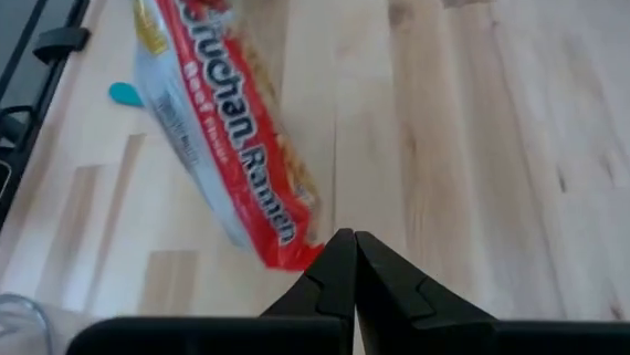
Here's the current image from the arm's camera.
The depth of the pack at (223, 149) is 125 mm.
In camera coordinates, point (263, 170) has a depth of 128 mm.
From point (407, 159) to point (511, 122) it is 73 mm.
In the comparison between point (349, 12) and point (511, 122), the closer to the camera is point (511, 122).
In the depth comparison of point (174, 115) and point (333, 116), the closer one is point (174, 115).
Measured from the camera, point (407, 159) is 241 mm away.
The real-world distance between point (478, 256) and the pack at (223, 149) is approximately 160 mm.
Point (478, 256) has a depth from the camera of 206 mm.
